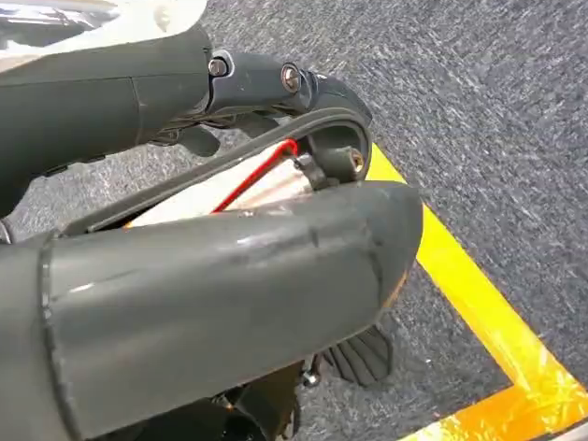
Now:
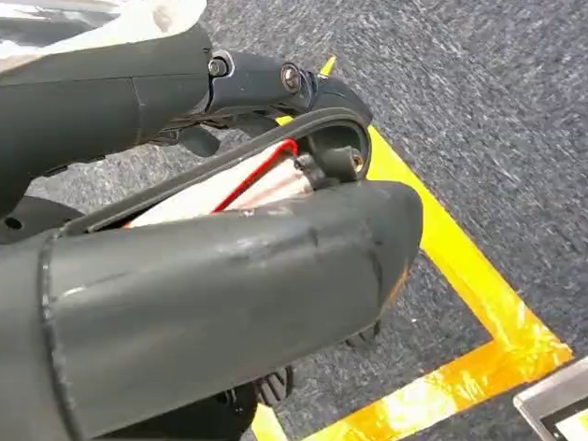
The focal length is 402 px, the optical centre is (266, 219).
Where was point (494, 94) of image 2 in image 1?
[513, 130]
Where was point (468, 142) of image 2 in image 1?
[486, 178]
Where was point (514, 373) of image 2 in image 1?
[536, 422]
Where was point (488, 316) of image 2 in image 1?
[507, 360]
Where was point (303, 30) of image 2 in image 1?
[316, 59]
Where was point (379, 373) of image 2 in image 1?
[391, 415]
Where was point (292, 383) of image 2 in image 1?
[299, 421]
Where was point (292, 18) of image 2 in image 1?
[305, 46]
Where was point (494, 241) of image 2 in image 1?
[513, 282]
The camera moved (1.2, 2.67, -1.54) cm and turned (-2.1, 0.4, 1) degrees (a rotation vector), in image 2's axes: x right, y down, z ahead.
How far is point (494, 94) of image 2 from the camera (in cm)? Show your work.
Match in image 1: (513, 130)
Lens distortion: small
With the camera's turn undone = (513, 130) rotated by (2.1, -0.4, -1) degrees = (510, 111)
Disparity in y = 111 - 94 = 17 px
Pixels from centre = 111 - 219 = -108 px
Depth = (focal length * move down - pixels from centre * move ahead) / disparity = (402 * 2.67 - (-108) * (-1.54)) / 17 = (1073.34 - 166.32) / 17 = 907.02 / 17 = 53.4 cm
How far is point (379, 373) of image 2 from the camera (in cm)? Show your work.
Match in image 1: (391, 415)
Lens distortion: small
With the camera's turn undone = (391, 415) rotated by (2.1, -0.4, -1) degrees = (389, 395)
Disparity in y = 395 - 373 = 22 px
Pixels from centre = 395 - 219 = 176 px
Depth = (focal length * move down - pixels from centre * move ahead) / disparity = (402 * 2.67 - 176 * (-1.54)) / 22 = (1073.34 - (-271.04)) / 22 = 1344.38 / 22 = 61.1 cm
